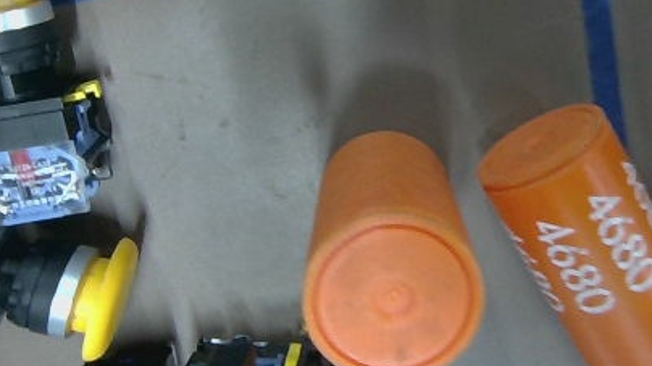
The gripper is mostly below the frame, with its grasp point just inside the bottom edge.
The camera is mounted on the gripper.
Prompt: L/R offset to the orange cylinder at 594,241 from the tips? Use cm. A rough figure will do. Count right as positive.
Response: 4

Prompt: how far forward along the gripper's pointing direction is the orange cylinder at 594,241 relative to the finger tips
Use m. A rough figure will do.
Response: 0.06

